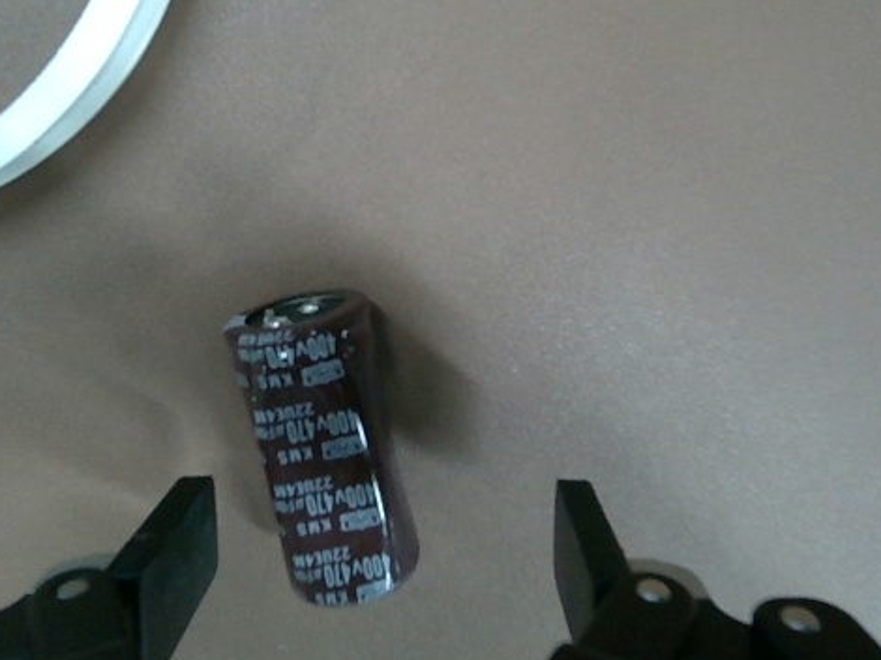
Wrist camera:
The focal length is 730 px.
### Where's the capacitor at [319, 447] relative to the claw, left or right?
The side of the gripper that the capacitor at [319, 447] is on is the left.

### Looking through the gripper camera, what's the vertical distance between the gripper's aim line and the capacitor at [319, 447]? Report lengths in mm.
From the hand camera's perspective, the capacitor at [319, 447] is offset from the gripper centerline by 25 mm up.

